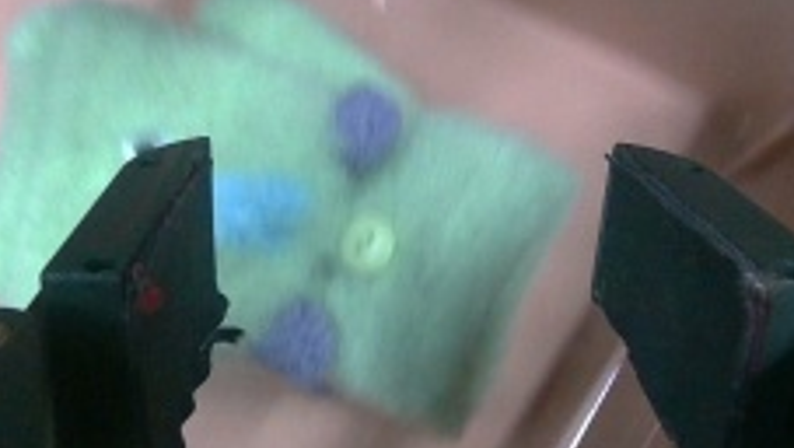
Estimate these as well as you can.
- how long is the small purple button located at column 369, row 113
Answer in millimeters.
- 18 millimeters
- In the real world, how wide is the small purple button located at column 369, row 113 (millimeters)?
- 12 millimeters
